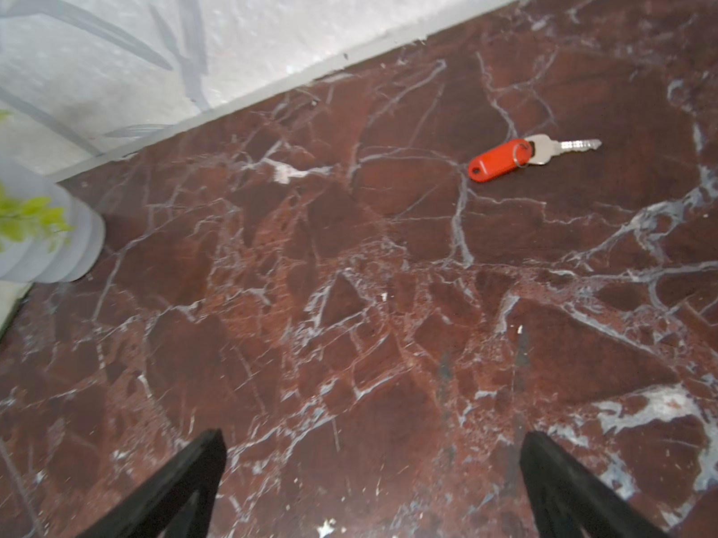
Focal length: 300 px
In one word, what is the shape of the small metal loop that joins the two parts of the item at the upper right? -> Round
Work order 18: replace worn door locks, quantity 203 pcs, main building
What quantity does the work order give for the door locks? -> The work order gives a quantity of 203 pcs.
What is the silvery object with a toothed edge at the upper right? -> It is a key.
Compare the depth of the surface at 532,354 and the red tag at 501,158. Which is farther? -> The more distant is the red tag at 501,158.
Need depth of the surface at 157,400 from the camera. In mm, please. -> Close to 302 millimeters.
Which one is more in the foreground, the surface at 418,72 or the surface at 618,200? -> The surface at 618,200 is closest.
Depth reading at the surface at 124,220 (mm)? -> That's 389 millimeters.
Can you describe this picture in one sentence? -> A key with a red tag lies on a reddish-brown marble-patterned surface with pale veins, with a ribbed white object at the left and two dark gripper fingers at the bottom edge.
